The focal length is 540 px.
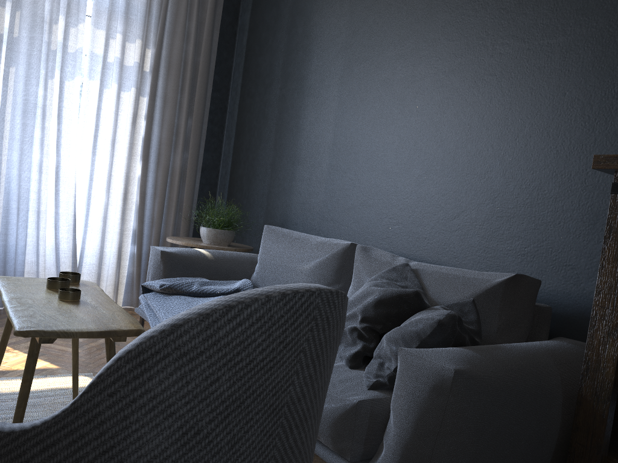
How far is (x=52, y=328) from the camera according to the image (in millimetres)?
1306

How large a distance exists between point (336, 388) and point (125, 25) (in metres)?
3.26

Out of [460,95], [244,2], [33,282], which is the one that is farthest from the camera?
[244,2]

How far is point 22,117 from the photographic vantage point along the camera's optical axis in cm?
354

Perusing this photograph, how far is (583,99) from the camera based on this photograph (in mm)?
1978

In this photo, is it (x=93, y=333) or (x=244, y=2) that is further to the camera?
(x=244, y=2)

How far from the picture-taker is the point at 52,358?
2710 millimetres

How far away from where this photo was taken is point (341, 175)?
10.3ft

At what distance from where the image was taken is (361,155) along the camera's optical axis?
9.89ft

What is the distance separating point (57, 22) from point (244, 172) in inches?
63.5

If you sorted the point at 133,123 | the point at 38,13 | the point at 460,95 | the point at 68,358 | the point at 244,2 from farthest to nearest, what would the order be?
the point at 244,2 → the point at 133,123 → the point at 38,13 → the point at 68,358 → the point at 460,95

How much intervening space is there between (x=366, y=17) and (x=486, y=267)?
1.67m

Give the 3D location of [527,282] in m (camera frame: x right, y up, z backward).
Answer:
(0.76, -0.15, -1.86)

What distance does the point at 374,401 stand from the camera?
1528 mm

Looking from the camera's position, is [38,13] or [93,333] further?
[38,13]

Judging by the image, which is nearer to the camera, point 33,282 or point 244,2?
point 33,282

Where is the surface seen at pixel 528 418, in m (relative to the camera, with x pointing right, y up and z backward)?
(0.59, -0.48, -1.43)

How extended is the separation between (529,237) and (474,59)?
0.87 meters

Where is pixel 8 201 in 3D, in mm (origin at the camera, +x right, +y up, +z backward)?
(-1983, 257, -3528)

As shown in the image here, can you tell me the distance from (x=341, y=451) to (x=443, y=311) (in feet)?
1.65

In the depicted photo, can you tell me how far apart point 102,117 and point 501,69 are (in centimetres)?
273

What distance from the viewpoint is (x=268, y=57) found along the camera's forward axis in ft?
13.2

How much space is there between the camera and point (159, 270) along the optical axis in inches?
118
